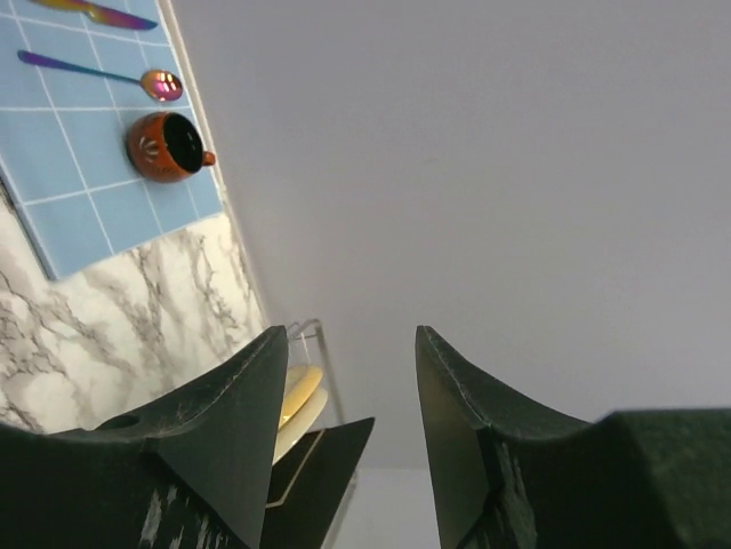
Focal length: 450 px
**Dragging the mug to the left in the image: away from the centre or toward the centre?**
Away from the centre

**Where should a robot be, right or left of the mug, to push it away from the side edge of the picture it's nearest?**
Left

